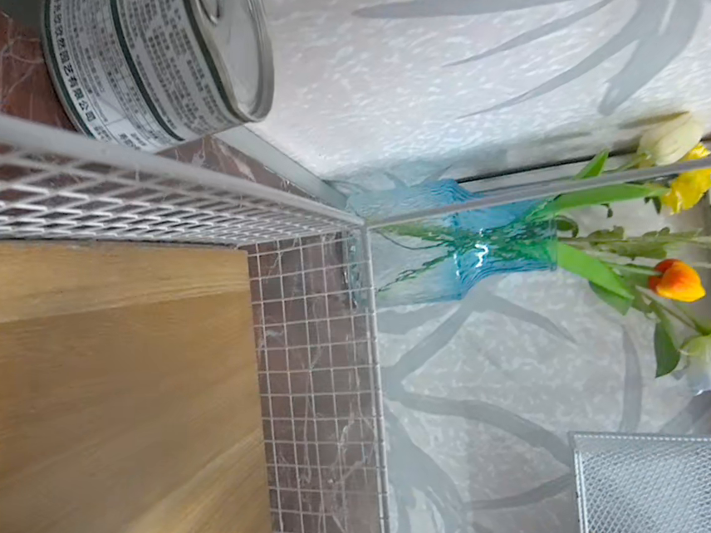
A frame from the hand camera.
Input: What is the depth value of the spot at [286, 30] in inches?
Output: 12.3 inches.
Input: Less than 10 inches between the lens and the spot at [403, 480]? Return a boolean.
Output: False
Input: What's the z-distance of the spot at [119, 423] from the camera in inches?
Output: 7.6 inches.
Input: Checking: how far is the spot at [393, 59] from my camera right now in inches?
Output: 15.3 inches.
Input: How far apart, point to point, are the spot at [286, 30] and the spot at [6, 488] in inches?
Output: 10.2 inches.
